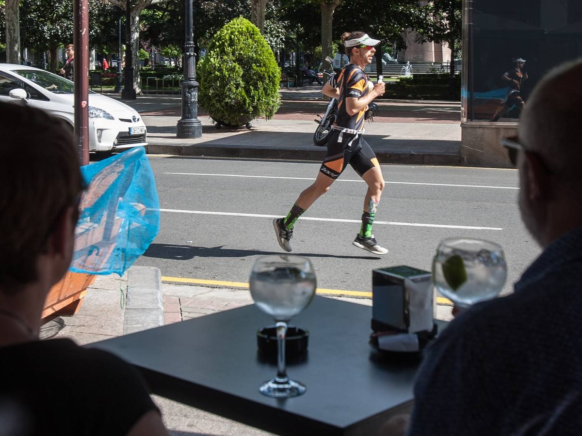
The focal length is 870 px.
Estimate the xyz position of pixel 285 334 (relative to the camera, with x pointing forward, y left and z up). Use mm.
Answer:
(2504, 15, -338)

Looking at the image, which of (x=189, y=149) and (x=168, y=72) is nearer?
(x=189, y=149)

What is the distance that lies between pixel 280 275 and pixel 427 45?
65831mm

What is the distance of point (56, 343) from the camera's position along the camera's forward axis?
1.48m

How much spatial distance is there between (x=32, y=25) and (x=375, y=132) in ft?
98.6

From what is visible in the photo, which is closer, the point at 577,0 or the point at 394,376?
the point at 394,376

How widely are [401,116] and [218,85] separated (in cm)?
756

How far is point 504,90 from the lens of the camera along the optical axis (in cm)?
1363

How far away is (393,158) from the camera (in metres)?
14.5

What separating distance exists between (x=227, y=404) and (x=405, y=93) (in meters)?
33.6

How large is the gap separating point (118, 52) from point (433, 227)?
103 feet

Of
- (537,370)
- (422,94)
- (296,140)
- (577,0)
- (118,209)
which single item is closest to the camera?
(537,370)

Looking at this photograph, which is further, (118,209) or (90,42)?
(90,42)

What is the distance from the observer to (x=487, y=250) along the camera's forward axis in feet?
7.56

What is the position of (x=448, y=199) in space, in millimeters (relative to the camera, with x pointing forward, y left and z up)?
(10140, -1843, 213)

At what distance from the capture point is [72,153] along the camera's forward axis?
4.91ft

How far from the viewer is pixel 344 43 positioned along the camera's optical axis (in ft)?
24.7

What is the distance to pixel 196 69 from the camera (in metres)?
17.9

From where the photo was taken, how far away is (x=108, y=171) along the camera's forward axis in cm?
467

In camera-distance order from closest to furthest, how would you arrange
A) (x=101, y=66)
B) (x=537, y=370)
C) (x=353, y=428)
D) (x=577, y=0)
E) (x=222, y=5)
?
(x=537, y=370) → (x=353, y=428) → (x=577, y=0) → (x=222, y=5) → (x=101, y=66)

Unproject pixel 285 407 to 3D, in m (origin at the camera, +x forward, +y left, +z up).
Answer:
(2.09, 0.01, -0.46)

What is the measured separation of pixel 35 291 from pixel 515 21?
42.5 ft

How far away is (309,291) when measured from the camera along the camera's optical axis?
221 cm
